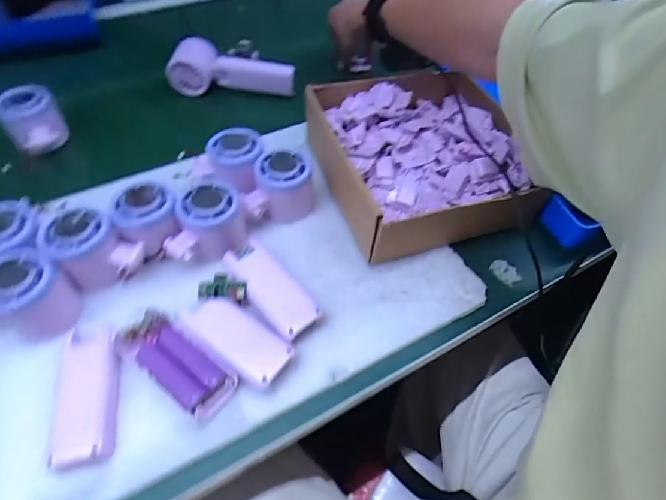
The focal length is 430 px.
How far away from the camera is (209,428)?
0.33 metres

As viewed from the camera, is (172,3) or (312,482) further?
(172,3)

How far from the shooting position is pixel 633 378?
22.4 centimetres

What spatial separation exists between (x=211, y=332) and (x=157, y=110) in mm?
489

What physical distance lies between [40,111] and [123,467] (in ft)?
1.26

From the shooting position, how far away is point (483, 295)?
39.3cm

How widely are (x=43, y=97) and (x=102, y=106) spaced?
0.773 ft

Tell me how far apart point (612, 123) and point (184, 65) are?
49.3cm

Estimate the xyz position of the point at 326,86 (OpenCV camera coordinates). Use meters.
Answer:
(-0.006, -0.175, 0.460)

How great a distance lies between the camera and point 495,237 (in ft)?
1.45

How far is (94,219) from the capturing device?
1.220ft

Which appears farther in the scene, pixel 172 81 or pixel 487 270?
pixel 172 81

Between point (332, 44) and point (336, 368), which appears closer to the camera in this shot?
point (336, 368)

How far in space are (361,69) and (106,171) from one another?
508 mm

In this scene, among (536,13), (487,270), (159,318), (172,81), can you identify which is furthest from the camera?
(172,81)

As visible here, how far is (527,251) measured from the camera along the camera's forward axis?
1.423 ft

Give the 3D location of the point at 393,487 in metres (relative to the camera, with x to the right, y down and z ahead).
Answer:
(0.079, 0.308, 0.555)

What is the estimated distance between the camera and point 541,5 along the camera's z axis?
1.017 ft

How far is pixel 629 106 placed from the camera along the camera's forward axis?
0.24m

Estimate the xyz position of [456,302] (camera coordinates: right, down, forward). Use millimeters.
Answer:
(115, 49, 393)

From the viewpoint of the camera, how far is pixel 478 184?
421 millimetres

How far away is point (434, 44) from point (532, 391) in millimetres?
466

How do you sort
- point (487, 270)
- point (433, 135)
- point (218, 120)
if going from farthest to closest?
1. point (218, 120)
2. point (433, 135)
3. point (487, 270)
